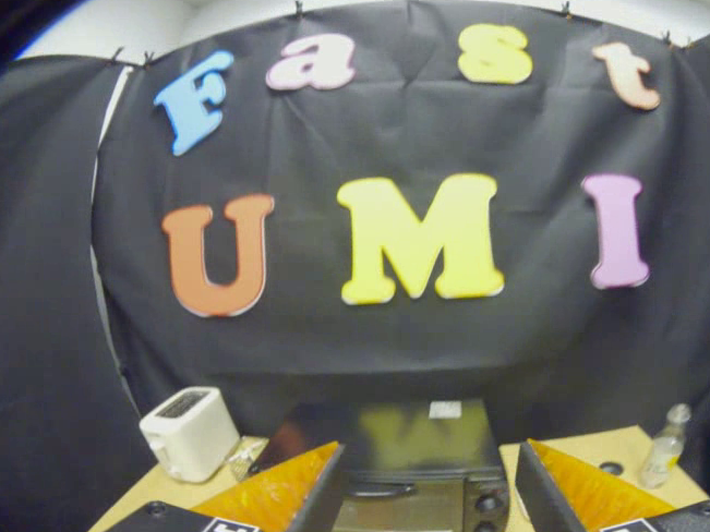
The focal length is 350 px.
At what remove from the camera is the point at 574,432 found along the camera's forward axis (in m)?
0.629

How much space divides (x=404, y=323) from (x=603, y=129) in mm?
727

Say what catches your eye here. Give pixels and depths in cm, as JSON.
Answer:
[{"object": "toaster oven", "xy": [411, 486], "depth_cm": 31.7}, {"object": "white toaster", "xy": [189, 433], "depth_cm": 55.1}, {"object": "bottle", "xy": [663, 447], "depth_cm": 31.6}]

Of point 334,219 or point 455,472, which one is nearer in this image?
point 455,472

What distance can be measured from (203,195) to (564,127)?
0.890 metres

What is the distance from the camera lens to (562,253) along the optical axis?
2.149 feet

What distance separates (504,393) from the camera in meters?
0.670

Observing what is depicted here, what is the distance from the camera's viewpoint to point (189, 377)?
800 mm

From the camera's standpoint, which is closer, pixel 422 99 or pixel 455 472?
pixel 455 472

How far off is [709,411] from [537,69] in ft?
3.943

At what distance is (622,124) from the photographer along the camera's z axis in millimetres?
616

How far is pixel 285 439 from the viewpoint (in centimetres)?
46.4

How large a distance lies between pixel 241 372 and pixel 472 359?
54.1 centimetres

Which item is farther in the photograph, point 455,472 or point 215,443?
point 215,443

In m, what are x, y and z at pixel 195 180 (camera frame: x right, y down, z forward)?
(-0.430, -0.266, 0.830)

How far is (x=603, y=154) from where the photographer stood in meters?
0.632

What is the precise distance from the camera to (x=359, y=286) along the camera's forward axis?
2.465ft

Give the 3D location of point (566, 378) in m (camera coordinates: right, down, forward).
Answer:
(0.467, 0.285, 0.643)
